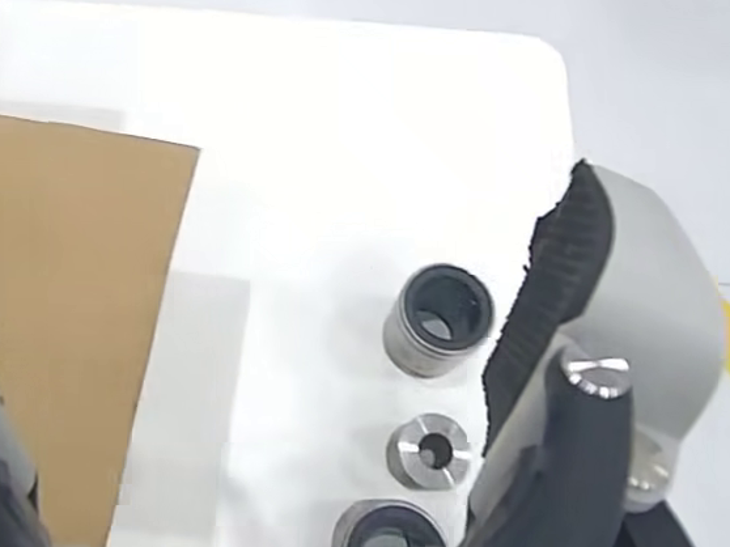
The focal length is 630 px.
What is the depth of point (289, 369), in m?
0.40
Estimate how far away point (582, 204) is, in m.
0.10
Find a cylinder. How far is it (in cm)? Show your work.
Position in the image: (441, 314)
Endpoints: (403, 288), (469, 353)
Apparent span = sqrt((469 - 403)^2 + (353 - 288)^2) = 93 px
Actual span ≈ 4.9 cm
Distance from the camera = focal length * actual span / apparent span = 630 * 4.9 / 93 = 33.2 cm
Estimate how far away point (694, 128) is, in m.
1.16
